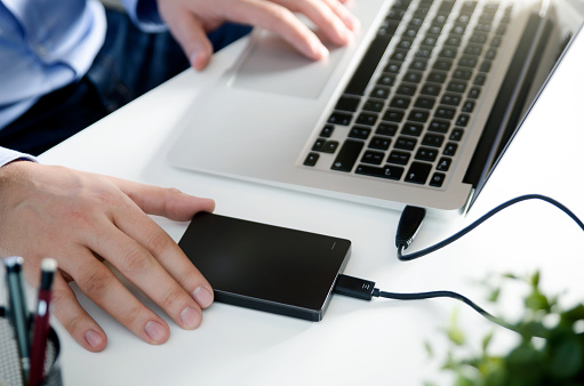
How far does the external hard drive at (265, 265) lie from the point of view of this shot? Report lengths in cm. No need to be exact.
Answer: It's about 65 centimeters away.
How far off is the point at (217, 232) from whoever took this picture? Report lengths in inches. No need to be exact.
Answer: Approximately 27 inches.
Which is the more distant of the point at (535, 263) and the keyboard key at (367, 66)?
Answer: The keyboard key at (367, 66), by depth.
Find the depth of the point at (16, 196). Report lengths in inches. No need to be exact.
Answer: About 27 inches from the camera.
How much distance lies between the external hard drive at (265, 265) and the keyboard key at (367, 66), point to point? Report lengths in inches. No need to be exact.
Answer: I get 9 inches.
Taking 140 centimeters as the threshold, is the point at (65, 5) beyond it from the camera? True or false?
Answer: False.
